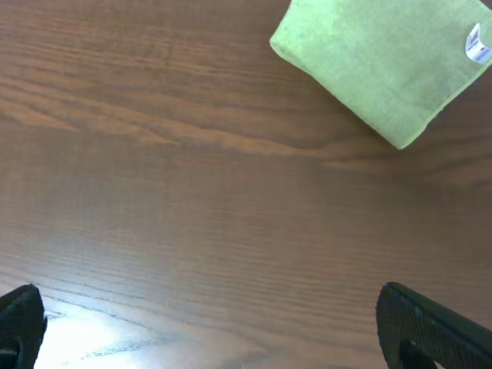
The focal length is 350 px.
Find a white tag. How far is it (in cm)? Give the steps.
Location: (475, 42)
Edges: (469, 34), (486, 61)
Span in the image = √((486 - 469)² + (61 - 34)²) = 32 px
Real span ≈ 3.2 cm
Depth = focal length · real span / span in the image = 350 · 3.2 / 32 = 35.0 cm
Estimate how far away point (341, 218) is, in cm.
32.6
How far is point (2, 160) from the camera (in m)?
0.350
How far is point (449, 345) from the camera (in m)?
0.065
